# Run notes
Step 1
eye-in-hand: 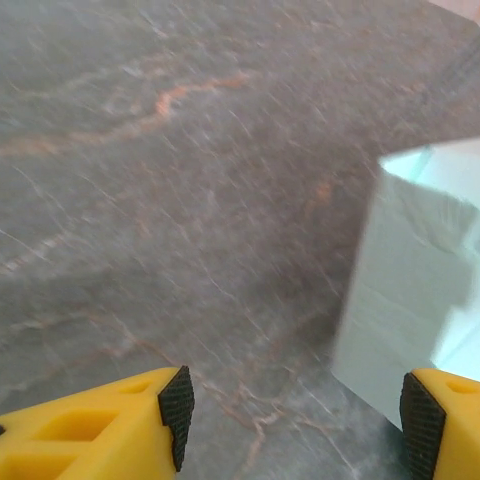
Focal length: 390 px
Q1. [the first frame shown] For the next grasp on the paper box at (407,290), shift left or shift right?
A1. right

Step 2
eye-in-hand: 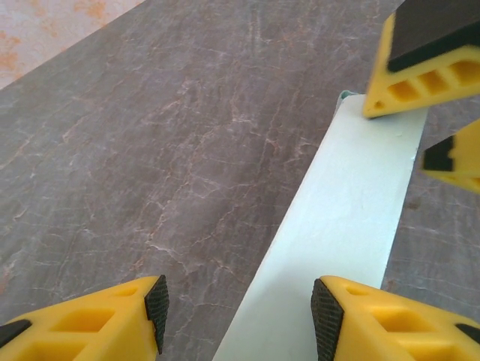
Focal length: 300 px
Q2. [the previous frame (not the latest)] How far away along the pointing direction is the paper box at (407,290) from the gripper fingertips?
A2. 53 mm

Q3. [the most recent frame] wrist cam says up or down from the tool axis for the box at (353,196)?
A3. up

